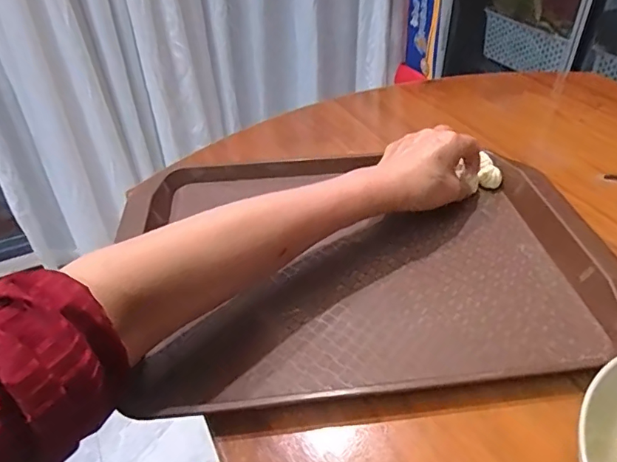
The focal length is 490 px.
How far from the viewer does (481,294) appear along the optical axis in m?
0.408

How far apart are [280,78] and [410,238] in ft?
4.291

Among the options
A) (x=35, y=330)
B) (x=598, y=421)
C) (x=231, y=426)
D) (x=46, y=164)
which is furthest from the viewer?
(x=46, y=164)

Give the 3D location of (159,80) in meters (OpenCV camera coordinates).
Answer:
(-0.429, -0.435, 1.418)

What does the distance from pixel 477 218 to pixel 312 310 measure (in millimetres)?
206

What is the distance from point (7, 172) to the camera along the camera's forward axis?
133.5cm

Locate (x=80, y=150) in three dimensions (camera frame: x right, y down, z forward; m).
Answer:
(-0.680, -0.240, 1.478)

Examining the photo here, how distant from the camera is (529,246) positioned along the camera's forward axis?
0.458m

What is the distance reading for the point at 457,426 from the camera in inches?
12.78

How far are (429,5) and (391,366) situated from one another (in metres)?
1.445

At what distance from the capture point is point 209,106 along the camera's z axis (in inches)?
60.41

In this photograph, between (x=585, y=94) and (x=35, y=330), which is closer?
(x=35, y=330)

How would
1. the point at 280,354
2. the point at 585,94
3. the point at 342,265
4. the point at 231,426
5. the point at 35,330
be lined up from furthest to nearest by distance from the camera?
the point at 585,94, the point at 342,265, the point at 280,354, the point at 231,426, the point at 35,330

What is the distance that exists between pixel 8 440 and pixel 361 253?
0.301 metres

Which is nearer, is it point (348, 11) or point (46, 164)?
point (46, 164)

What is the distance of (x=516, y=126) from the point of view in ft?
2.151

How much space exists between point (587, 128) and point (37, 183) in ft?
4.513

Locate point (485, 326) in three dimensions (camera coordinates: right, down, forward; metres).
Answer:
(0.139, 0.075, 0.382)

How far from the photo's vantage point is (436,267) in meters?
0.432

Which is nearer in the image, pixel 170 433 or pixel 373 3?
pixel 170 433

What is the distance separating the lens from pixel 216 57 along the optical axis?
4.837 ft

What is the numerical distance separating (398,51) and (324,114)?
116.9 cm

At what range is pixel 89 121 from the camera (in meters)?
1.480
